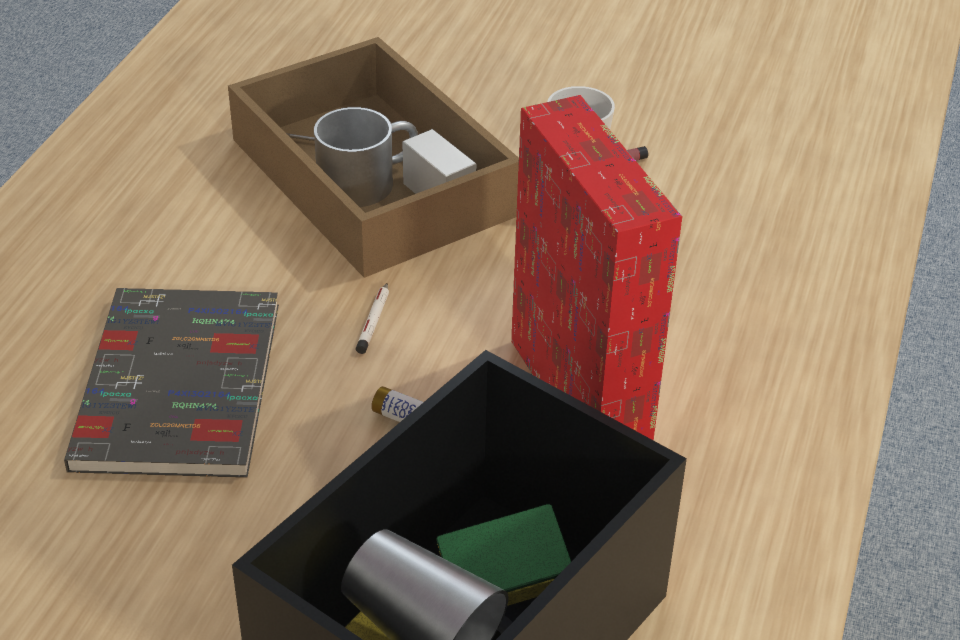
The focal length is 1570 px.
Quick one: how much further out is the box at (591,264) than the cup at (420,593), in cm?
19 cm
Tell me how far into the scene the mug at (359,166) sits, measured from the camera. Report lengths in cm.
171 cm
Quick one: depth of the battery at (393,404), in cm?
148 cm
The surface at (711,31) is further than the surface at (392,625) by how much, in cm?
89 cm
Tell me how far into the scene the surface at (525,445) sits, measured from the camera. Report lengths in cm.
134 cm
